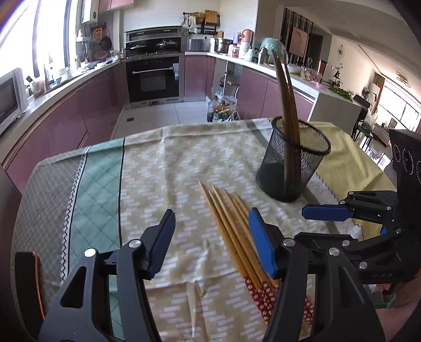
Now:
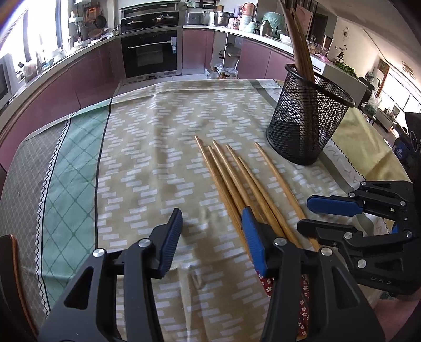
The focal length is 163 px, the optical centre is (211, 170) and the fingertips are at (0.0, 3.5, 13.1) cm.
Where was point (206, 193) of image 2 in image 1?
[207, 228]
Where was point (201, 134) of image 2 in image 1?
[203, 179]
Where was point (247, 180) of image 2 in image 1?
[238, 218]
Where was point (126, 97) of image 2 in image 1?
[138, 139]
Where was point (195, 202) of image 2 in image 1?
[199, 235]
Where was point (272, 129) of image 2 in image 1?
[261, 172]
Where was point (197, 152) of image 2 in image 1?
[200, 195]
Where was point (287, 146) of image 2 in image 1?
[274, 186]
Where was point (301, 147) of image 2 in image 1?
[285, 189]
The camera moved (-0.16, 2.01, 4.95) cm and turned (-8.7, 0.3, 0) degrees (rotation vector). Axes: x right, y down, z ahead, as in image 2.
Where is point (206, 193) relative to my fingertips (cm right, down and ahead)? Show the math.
Match in image 1: (207, 228)
Lens distortion: small
Without the rotation = (207, 228) rotated by (8.7, -0.3, 0) degrees = (206, 201)
Parallax in y = 201 - 193 = 8 px, too small to triangulate
Depth ≈ 14.5 cm
Right of the camera = (x - centre x) × depth / focal length = (206 - 211) × 14.5 / 163 = -0.4 cm
Down from the camera = (y - centre y) × depth / focal length = (193 - 170) × 14.5 / 163 = 2.0 cm
Offset = (right, down, depth) - fingertips = (-0.4, 2.0, 14.5) - (0.0, 3.5, 13.1) = (-0.4, -1.5, 1.4) cm
If I closed now, would that point be between the fingertips? no
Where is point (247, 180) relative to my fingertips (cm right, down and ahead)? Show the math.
Match in image 1: (238, 218)
Lens distortion: too large to triangulate
Depth ≈ 15.4 cm
Right of the camera = (x - centre x) × depth / focal length = (247 - 211) × 15.4 / 163 = 3.4 cm
Down from the camera = (y - centre y) × depth / focal length = (180 - 170) × 15.4 / 163 = 0.9 cm
Offset = (right, down, depth) - fingertips = (3.4, 0.9, 15.4) - (0.0, 3.5, 13.1) = (3.4, -2.6, 2.3) cm
If I closed now, would that point be between the fingertips? no
